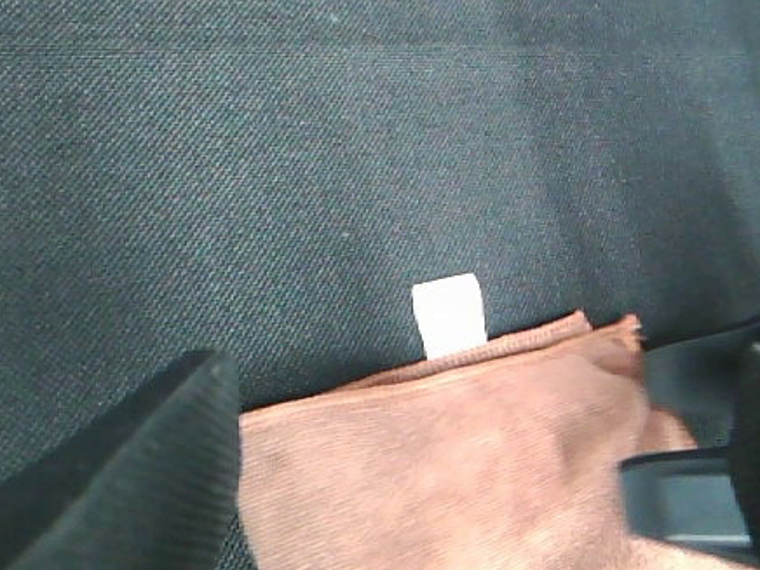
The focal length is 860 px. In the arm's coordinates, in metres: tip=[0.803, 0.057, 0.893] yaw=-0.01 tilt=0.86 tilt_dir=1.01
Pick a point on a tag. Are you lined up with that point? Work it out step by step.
Tag: pixel (448, 312)
Where the gripper would land if lowered straight down: (175, 450)
Error right in the image ≈ 0.092 m
Error up in the image ≈ 0.050 m
Image right, in the arm's axes = (cos(yaw), sin(yaw)) = (cos(-0.01), sin(-0.01)) = (1.000, -0.010)
Image up, in the arm's axes = (-sin(yaw), cos(yaw)) = (0.010, 1.000)
Move = error right × image right + error up × image up = 0.092 × (1.000, -0.010) + 0.050 × (0.010, 1.000) = (0.092, 0.049) m
Goal = tip + move = (0.803, 0.057) + (0.092, 0.049) = (0.895, 0.106) m
Distance to move = √(0.092² + 0.049²) = 0.104 m
Lined up (within 0.02 m)? 0.104 ≥ 0.02, so no
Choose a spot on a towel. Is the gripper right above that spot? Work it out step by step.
Towel: pixel (475, 501)
Where the gripper would land if lowered straight down: (175, 450)
Error right in the image ≈ 0.103 m
Error up in the image ≈ -0.015 m
Image right, in the arm's axes = (cos(yaw), sin(yaw)) = (cos(-0.01), sin(-0.01)) = (1.000, -0.010)
Image up, in the arm's axes = (-sin(yaw), cos(yaw)) = (0.010, 1.000)
Move = error right × image right + error up × image up = 0.103 × (1.000, -0.010) + (-0.015) × (0.010, 1.000) = (0.103, -0.016) m
Goal = tip + move = (0.803, 0.057) + (0.103, -0.016) = (0.906, 0.041) m
Distance to move = √(0.103² + (-0.016)²) = 0.104 m
Lined up (within 0.02 m)? 0.104 ≥ 0.02, so no
